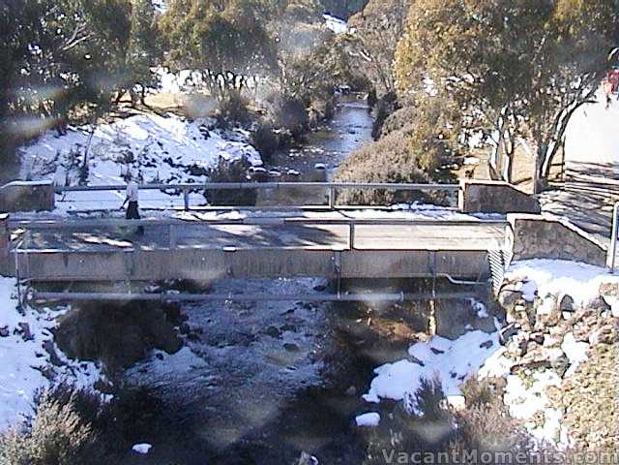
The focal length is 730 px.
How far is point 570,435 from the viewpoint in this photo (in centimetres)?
820

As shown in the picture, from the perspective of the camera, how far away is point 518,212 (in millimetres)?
14773

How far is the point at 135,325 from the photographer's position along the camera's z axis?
42.3ft

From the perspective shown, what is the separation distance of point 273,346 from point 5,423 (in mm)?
5320

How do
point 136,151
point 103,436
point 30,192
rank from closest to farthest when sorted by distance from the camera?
point 103,436, point 30,192, point 136,151

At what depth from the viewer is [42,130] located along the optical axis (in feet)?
74.3

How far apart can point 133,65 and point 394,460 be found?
21371 millimetres

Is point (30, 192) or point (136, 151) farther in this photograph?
point (136, 151)

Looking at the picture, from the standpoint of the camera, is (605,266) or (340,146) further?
(340,146)

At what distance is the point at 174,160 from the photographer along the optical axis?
26.8m

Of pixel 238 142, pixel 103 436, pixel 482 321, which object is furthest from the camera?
pixel 238 142

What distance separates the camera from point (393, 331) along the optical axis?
13695mm

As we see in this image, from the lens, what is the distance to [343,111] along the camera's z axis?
1955 inches

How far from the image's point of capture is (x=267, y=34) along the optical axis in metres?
35.4

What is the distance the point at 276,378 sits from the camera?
40.3ft

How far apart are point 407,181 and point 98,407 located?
1245 cm

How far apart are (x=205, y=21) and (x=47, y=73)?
13790mm

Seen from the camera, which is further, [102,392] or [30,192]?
[30,192]

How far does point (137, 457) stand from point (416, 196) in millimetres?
11358

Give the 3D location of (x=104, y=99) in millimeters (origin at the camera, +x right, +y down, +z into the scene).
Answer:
(-6344, -4125, 22531)

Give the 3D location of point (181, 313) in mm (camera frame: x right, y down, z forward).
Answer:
(-2558, 1612, 14500)

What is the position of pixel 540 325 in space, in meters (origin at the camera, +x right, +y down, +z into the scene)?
(3.34, 1.34, 10.52)

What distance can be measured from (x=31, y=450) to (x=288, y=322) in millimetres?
6731
